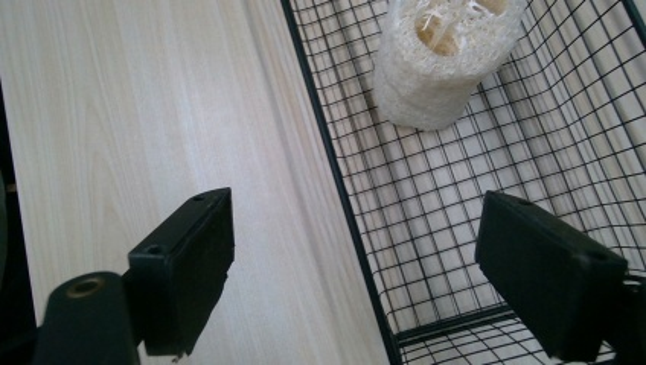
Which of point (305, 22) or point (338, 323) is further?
point (305, 22)

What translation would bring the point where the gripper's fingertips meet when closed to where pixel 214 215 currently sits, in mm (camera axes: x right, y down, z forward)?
(-36, 2, -29)

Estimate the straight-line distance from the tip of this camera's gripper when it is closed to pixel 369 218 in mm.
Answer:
111

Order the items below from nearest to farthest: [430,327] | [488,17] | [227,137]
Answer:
[488,17], [430,327], [227,137]

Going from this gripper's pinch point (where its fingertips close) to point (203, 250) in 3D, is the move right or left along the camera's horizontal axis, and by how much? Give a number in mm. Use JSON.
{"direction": "left", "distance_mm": 36}

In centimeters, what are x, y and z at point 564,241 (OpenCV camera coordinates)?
(4.9, 1.2, 6.6)

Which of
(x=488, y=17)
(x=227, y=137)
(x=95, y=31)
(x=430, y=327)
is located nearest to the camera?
(x=488, y=17)

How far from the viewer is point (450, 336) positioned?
20.3 centimetres

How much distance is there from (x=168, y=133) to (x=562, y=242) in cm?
24.7

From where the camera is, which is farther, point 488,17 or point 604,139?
point 604,139

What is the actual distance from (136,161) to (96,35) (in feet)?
0.373

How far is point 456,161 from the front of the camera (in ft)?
0.712

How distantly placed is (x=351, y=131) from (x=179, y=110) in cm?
13.0

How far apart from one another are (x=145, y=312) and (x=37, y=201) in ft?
0.855

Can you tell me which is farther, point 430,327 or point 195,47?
point 195,47

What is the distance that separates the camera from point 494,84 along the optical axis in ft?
0.730

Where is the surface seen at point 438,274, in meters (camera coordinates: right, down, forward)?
(0.073, 0.059, 0.209)

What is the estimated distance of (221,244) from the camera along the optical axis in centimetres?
8.8

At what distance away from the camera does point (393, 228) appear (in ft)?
0.713

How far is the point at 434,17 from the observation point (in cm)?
15.0

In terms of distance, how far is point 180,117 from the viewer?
9.69 inches

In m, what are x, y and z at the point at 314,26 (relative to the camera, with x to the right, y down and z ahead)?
(-0.006, -0.115, 0.244)

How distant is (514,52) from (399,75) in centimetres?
11.3

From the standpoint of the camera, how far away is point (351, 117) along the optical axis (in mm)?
231

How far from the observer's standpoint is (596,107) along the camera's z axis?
0.212m

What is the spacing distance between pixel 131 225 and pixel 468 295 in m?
0.235

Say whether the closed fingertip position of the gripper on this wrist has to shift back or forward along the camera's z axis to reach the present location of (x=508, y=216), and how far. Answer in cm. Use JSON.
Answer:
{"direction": "back", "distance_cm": 2.9}
